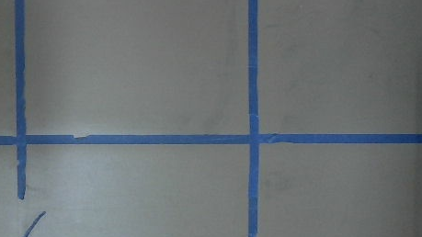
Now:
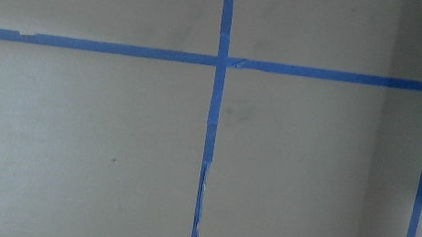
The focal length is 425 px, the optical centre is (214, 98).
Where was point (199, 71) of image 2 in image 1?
[235, 150]
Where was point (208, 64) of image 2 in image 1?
[242, 143]
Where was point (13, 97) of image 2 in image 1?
[72, 193]
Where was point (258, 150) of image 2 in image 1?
[300, 218]
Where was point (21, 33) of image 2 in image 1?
[75, 136]
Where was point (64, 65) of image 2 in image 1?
[114, 160]
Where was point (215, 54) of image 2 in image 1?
[247, 133]
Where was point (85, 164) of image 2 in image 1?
out of view
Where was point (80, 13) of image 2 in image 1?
[124, 112]
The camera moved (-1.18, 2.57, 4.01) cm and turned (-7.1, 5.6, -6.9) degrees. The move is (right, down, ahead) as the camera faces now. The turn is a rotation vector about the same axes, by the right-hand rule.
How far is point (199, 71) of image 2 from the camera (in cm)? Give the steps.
Same point in image 1: (235, 150)
Lens distortion: small
Without the rotation = (235, 150) rotated by (7.1, -5.6, 6.9) degrees = (190, 97)
Shift in y = 97 - 71 = 26 px
Pixels from centre = 97 - 98 = -1 px
Depth = (focal length * move down - pixels from centre * move ahead) / shift = (425 * 2.57 - (-1) * 4.01) / 26 = (1092.25 - (-4.01)) / 26 = 1096.26 / 26 = 42.2 cm
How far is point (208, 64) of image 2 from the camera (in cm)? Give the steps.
Same point in image 1: (242, 143)
Lens distortion: small
Without the rotation = (242, 143) rotated by (7.1, -5.6, 6.9) degrees = (198, 91)
Shift in y = 91 - 64 = 27 px
Pixels from centre = 91 - 98 = -7 px
Depth = (focal length * move down - pixels from centre * move ahead) / shift = (425 * 2.57 - (-7) * 4.01) / 27 = (1092.25 - (-28.07)) / 27 = 1120.32 / 27 = 41.5 cm
